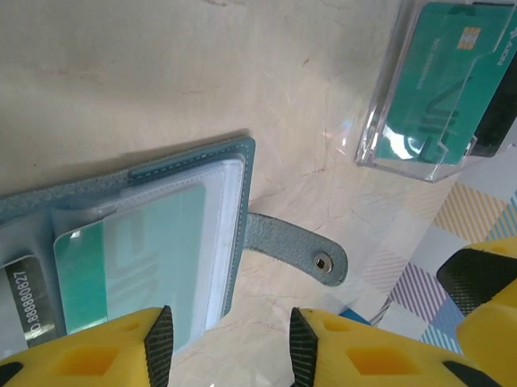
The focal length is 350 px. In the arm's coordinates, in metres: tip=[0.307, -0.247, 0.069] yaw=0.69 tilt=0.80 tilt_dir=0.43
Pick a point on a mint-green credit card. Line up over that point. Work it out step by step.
Mint-green credit card: at (453, 71)
Going straight down, the gripper lands at: (142, 247)
Gap right in the image ≈ 0.187 m
Gap up in the image ≈ 0.022 m
Image right, in the arm's axes = (cos(yaw), sin(yaw)) = (cos(0.69), sin(0.69)) = (0.771, 0.637)
Image up, in the arm's axes = (-sin(yaw), cos(yaw)) = (-0.637, 0.771)
Move = gap right * image right + gap up * image up = 0.187 * (0.771, 0.637) + 0.022 * (-0.637, 0.771) = (0.130, 0.136) m
Goal = tip + move = (0.307, -0.247) + (0.130, 0.136) = (0.437, -0.111) m
Length of the move = sqrt(0.130^2 + 0.136^2) = 0.188 m
Already lined up (within 0.02 m)? 0.188 >= 0.02, so no
